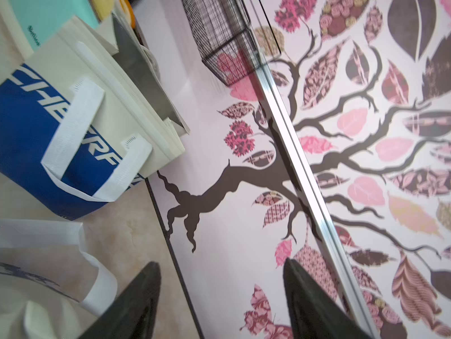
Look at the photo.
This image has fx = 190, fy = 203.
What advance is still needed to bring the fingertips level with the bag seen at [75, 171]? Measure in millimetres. 184 mm
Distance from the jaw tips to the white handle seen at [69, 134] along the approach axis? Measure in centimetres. 15.2 cm
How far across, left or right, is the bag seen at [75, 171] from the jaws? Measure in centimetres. 22.1 cm left
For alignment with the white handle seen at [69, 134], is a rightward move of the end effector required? Nope
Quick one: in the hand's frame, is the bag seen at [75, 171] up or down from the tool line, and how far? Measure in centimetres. 4.9 cm down
